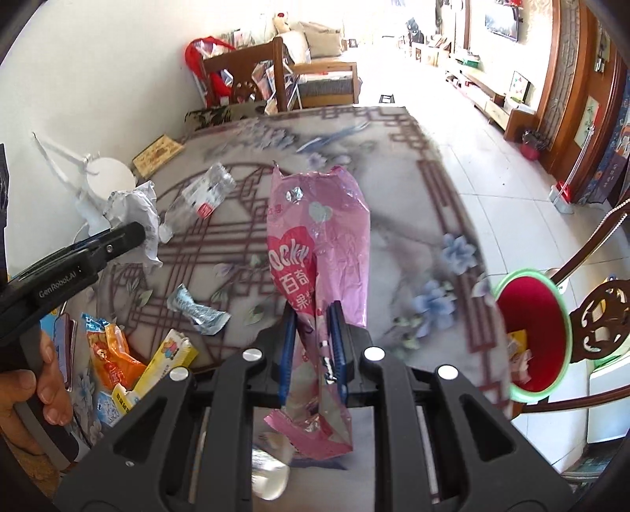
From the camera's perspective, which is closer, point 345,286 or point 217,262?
point 345,286

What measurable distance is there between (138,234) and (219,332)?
18.7cm

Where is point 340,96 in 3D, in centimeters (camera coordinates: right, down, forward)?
(24.3, -131.3, 182.0)

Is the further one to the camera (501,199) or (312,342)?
(501,199)

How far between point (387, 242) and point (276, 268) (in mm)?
243

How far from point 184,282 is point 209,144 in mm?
419

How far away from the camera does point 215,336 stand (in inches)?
10.86

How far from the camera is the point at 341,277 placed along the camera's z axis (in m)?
0.11

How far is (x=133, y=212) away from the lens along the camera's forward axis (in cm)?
13.5

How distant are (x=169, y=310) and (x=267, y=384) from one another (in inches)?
12.43

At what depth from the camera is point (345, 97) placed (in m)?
1.82

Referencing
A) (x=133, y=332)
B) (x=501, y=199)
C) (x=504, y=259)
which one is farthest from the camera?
(x=501, y=199)

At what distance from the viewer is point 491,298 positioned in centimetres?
24.7

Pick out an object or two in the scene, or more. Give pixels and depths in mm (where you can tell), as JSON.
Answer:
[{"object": "silver wrapper", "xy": [197, 311], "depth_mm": 275}, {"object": "yellow carton", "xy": [165, 362], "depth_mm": 208}, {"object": "orange bag", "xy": [112, 362]}, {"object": "pink snack wrapper", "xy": [319, 244], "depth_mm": 110}]

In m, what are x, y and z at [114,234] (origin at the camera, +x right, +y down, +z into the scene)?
(-0.122, -0.007, 0.112)

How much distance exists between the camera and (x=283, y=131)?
1.760ft

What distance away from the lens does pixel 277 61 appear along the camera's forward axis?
73.7 cm

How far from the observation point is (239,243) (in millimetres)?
356
